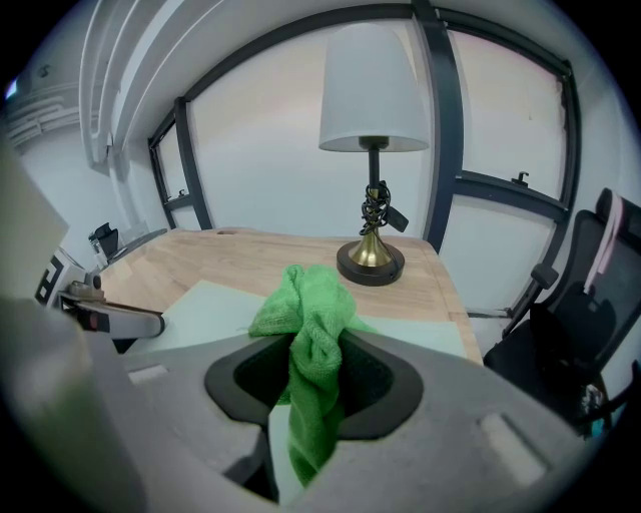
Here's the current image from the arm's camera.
Tell me if the green cloth at pixel <311, 332> is farther away than the surface at <186, 286>.

no

What's the z-distance of the surface at <237, 192> from the camera?

approximately 0.923 m

How far away does the surface at <310, 213> sit from the point where this was shot?

approximately 0.829 m

The surface at <377, 343> or the surface at <390, 230>: which one is farther away from the camera?

the surface at <390, 230>

Work out how far the surface at <336, 287> is from the camera's viewpoint.

approximately 0.100 m

Give me the depth of the surface at <342, 129>.

approximately 0.140 m

